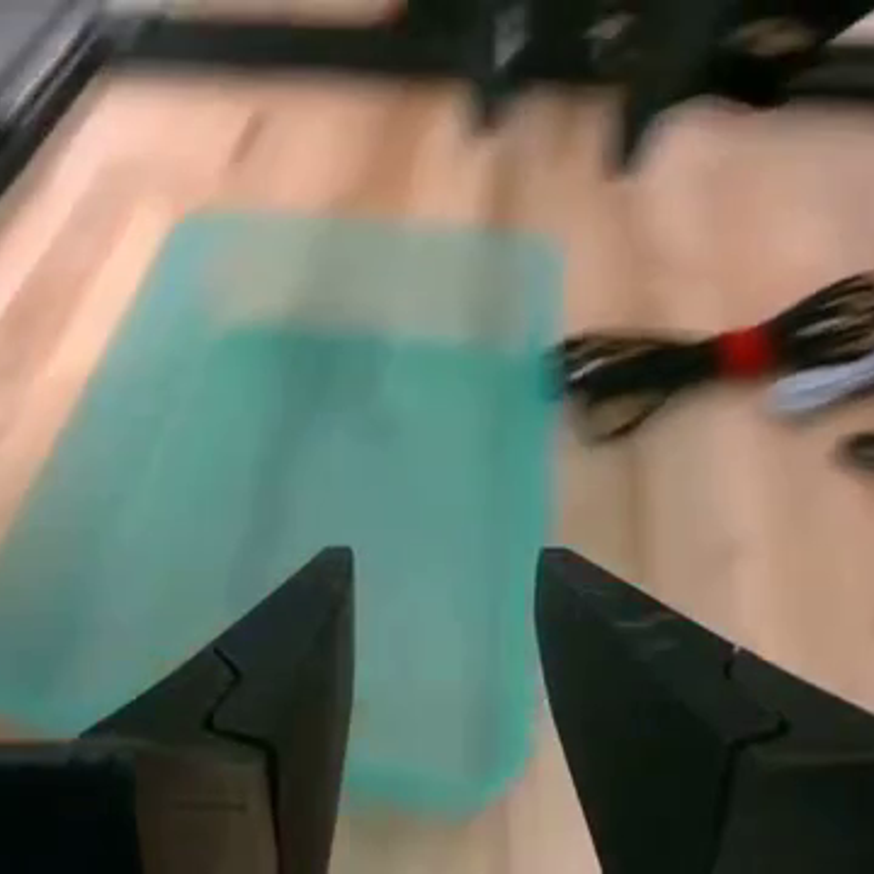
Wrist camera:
Query: Along the approach vector, what's the offset from the TCP to the bin at 440,656? Answer in inches. Digits only.
Result: 6.6
Query: Vertical misalignment, gripper frame, to the bin at 440,656: how much and which way? Answer in inches. Digits only. Count down as positive.
Result: +5.1
